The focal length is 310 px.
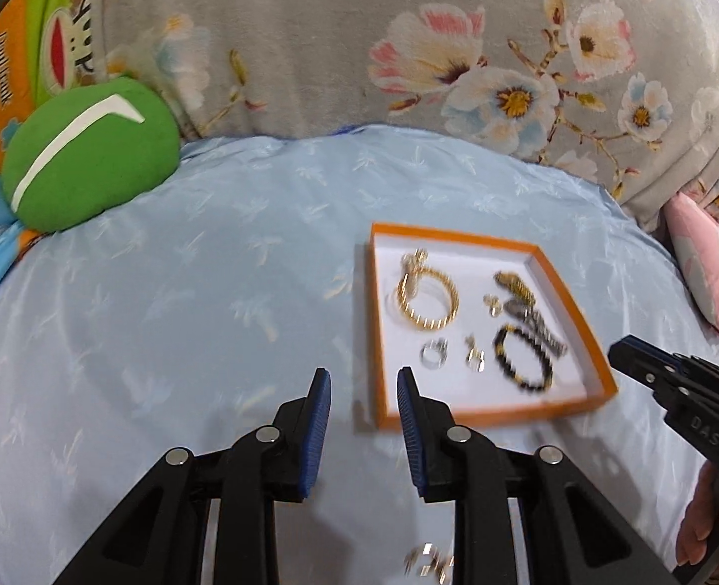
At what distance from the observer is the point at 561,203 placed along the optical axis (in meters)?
0.440

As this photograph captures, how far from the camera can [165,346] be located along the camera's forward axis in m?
0.209

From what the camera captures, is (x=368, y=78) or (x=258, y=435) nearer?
(x=258, y=435)

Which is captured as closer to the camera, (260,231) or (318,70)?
(260,231)

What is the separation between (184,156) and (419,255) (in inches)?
18.41

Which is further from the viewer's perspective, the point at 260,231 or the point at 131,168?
the point at 131,168

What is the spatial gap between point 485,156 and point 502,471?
1.733 ft

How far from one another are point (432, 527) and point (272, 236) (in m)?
0.307

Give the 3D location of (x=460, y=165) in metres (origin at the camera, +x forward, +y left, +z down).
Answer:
(0.450, -0.163, -0.207)

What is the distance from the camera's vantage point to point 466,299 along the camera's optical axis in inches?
11.28

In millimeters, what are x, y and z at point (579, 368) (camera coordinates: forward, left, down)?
(233, -211, 72)

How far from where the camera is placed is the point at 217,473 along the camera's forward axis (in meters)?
0.062

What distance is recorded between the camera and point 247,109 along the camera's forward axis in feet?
1.474

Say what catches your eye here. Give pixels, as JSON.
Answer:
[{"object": "green cushion", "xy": [88, 156]}]

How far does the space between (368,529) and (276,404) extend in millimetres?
101

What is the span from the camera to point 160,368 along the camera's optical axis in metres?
0.194

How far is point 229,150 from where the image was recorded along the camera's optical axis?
0.442 m

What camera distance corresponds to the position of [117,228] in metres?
0.312
